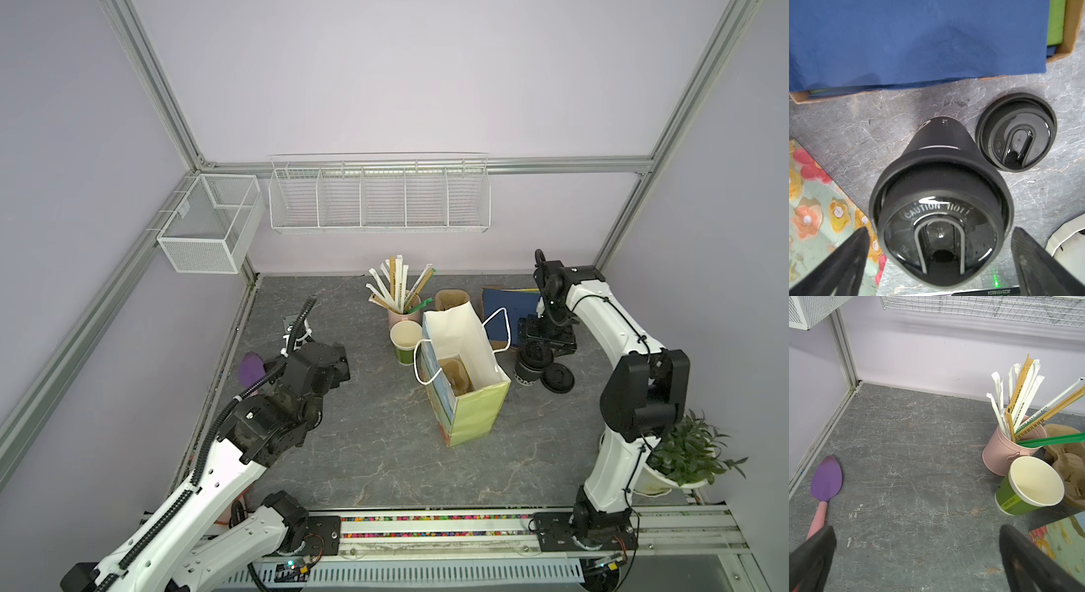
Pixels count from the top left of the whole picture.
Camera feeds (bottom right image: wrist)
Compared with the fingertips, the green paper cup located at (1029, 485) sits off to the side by 24.7 cm to the right.
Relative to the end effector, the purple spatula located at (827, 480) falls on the left.
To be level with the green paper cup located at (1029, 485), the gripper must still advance 20.9 cm.
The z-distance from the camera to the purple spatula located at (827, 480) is 40.2 cm.
